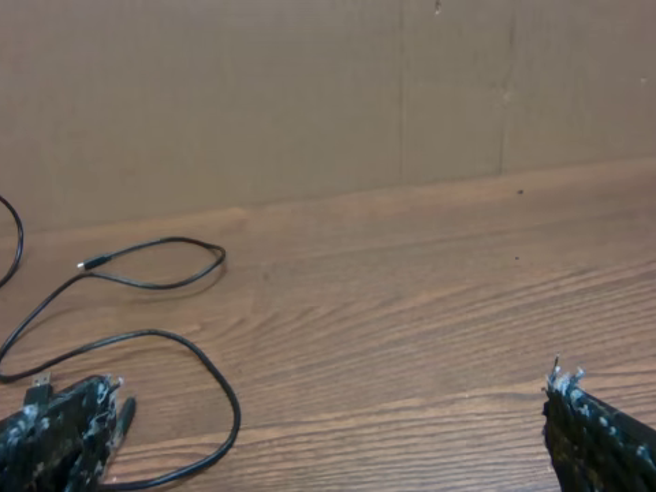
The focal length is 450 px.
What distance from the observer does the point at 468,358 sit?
0.334 metres

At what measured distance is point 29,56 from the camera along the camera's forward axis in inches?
20.25

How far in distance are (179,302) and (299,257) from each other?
0.132 m

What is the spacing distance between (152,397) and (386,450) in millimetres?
176

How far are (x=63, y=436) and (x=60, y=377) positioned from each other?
0.334 m

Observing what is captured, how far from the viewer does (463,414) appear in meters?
0.290

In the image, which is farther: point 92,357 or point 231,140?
point 231,140

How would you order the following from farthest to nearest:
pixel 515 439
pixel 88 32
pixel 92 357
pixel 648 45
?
pixel 648 45 → pixel 88 32 → pixel 92 357 → pixel 515 439

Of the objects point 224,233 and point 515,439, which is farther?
point 224,233

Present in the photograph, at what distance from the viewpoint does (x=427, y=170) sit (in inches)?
24.73

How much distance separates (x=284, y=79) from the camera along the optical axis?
21.85 inches

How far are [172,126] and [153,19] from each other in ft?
0.399

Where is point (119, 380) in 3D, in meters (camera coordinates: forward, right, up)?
(0.348, -0.163, -0.105)

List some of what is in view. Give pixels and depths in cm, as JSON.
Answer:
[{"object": "plain brown wall", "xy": [309, 96], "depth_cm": 56.7}]

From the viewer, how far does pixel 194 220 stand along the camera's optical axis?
59.1cm

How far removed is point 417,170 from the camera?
627 mm

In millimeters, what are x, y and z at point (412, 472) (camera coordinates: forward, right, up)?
(260, 50, -134)

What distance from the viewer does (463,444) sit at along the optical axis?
0.272m
